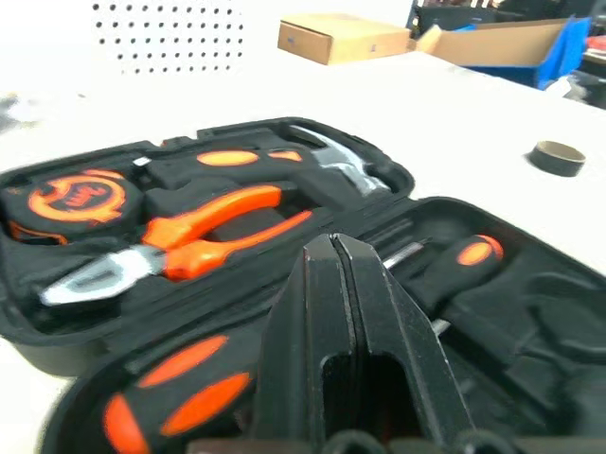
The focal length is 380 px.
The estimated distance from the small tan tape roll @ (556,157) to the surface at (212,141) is 32.6cm.
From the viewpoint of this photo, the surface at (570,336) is 17.3cm away.
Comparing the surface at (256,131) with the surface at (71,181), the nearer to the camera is the surface at (71,181).
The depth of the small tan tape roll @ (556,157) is 36.0cm.
